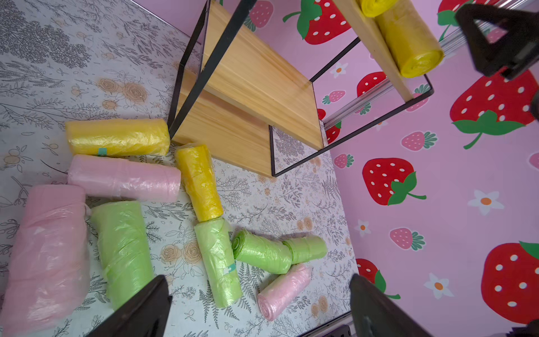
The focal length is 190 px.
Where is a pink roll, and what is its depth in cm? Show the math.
Location: (113, 178)
Edge pixels: (122, 199), (126, 159)
Size in the image = sqrt((126 - 122)^2 + (199 - 159)^2) = 40 px
Actual size ≈ 5.7 cm
Depth = focal length * actual size / size in the image = 190 * 5.7 / 40 = 27.1 cm
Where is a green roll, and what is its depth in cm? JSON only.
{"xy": [116, 218], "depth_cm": 25.8}
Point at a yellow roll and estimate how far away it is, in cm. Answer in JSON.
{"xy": [107, 137], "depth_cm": 28.1}
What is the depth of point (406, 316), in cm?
6.9
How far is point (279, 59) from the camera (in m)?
0.42
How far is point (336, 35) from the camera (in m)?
0.58
